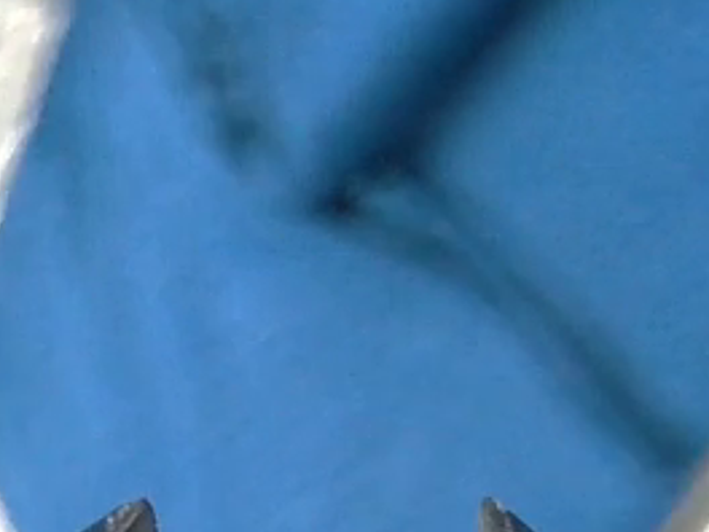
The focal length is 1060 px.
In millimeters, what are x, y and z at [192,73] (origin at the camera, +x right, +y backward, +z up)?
(-42, -280, 49)

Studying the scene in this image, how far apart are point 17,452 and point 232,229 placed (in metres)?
0.128

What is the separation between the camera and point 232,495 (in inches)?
10.69

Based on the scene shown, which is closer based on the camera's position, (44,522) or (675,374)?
(675,374)

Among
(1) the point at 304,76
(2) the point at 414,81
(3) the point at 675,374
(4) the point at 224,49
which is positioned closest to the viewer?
(3) the point at 675,374

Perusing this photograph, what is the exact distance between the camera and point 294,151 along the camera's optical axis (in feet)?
0.818

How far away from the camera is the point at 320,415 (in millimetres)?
248

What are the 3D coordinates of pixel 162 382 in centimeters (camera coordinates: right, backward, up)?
(-5.3, -28.9, -3.2)

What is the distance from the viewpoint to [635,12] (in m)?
0.194

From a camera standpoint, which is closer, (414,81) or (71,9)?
(414,81)

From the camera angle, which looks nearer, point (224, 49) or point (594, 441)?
point (594, 441)

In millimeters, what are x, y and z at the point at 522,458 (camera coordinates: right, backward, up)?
(34, -210, -39)

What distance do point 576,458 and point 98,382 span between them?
0.159 m

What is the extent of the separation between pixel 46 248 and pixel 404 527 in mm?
155

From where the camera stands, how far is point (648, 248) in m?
0.193

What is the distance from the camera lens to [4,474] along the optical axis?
1.141ft

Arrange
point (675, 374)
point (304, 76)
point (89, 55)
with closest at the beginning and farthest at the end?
1. point (675, 374)
2. point (304, 76)
3. point (89, 55)

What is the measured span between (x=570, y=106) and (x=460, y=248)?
3.6cm

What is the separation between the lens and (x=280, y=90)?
25.3 cm

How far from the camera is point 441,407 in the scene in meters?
0.223

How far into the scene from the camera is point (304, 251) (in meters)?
0.251

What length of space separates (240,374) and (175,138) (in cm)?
6.6

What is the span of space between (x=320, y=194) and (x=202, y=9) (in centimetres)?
6.7
